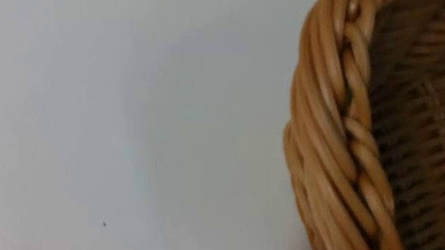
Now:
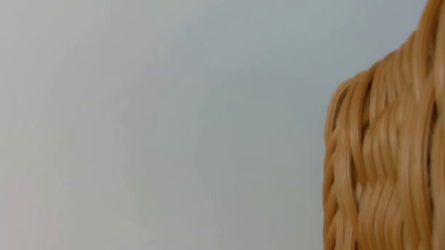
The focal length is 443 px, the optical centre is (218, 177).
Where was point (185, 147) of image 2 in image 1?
[50, 15]
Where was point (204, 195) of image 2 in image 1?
[109, 89]
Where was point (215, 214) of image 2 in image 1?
[139, 116]
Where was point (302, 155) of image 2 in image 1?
out of view
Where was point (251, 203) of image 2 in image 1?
[195, 80]
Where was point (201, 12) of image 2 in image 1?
out of view
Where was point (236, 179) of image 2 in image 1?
[159, 46]
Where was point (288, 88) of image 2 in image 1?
out of view
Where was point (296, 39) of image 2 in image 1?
out of view
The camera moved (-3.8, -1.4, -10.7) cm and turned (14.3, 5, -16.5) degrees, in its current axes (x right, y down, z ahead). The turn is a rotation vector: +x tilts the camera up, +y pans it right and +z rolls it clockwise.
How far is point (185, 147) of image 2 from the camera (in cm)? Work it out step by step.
Same point in image 1: (50, 15)
Lens distortion: small
With the camera's turn undone = (50, 15) rotated by (-14.3, -5, 16.5) degrees = (54, 84)
Shift in x = 54 − 185 = -131 px
Pixels from centre = 54 − 218 = -164 px
Depth = (focal length × move right − pixels from centre × move ahead) ÷ shift = (443 × (-3.8) − (-164) × (-10.7)) ÷ (-131) = (-1683.4 − 1754.8) ÷ (-131) = -3438.2 ÷ (-131) = 26.2 cm
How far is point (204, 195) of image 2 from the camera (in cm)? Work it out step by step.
Same point in image 1: (109, 89)
Lens distortion: small
With the camera's turn undone = (109, 89) rotated by (-14.3, -5, 16.5) degrees = (85, 166)
Shift in x = 85 − 204 = -119 px
Pixels from centre = 85 − 218 = -133 px
Depth = (focal length × move right − pixels from centre × move ahead) ÷ shift = (443 × (-3.8) − (-133) × (-10.7)) ÷ (-119) = (-1683.4 − 1423.1) ÷ (-119) = -3106.5 ÷ (-119) = 26.1 cm
